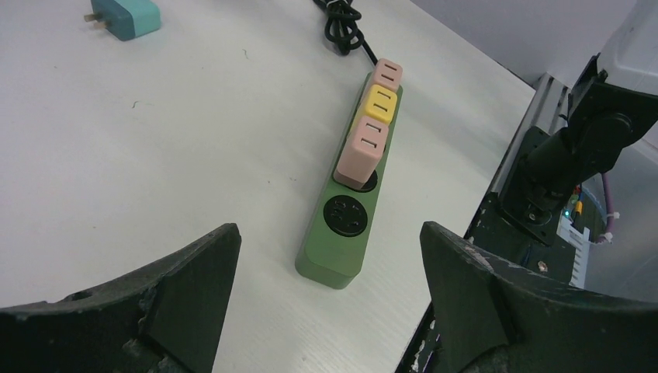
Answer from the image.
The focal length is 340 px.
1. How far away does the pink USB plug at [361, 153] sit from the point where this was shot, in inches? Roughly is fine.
10 inches.
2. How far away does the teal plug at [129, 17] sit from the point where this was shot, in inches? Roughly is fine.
12 inches.
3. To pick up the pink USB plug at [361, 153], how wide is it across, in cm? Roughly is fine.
3 centimeters.
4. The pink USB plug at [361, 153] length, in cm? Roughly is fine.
6 centimeters.
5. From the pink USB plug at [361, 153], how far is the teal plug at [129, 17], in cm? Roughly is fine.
26 centimeters.
